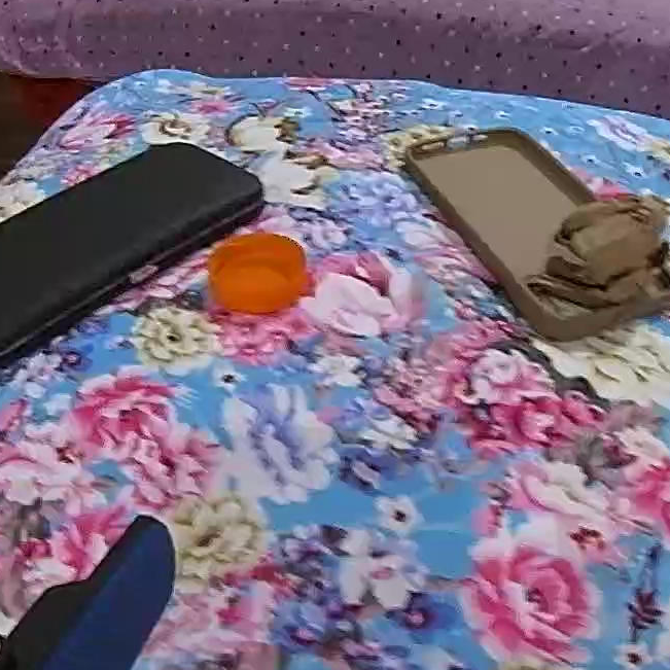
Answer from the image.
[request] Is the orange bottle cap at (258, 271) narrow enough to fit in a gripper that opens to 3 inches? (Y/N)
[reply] Y.
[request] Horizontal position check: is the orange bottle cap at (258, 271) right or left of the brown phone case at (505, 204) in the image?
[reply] Left.
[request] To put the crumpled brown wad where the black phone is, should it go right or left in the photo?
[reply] Left.
